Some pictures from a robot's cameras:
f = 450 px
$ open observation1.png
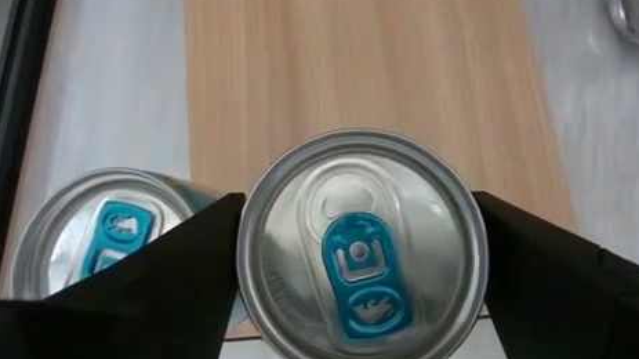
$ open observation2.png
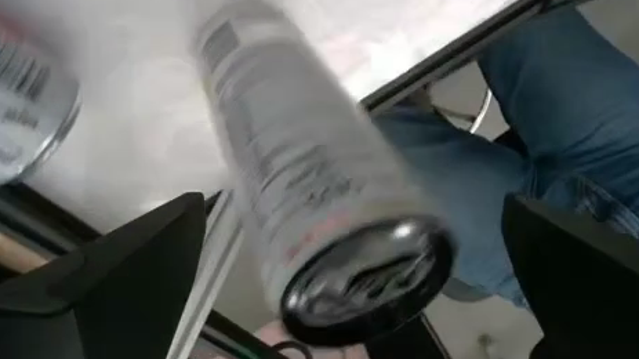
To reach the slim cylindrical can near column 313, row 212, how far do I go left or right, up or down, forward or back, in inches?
left 0.3, down 0.2, forward 0.3
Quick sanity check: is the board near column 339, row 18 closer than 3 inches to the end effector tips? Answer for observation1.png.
No.
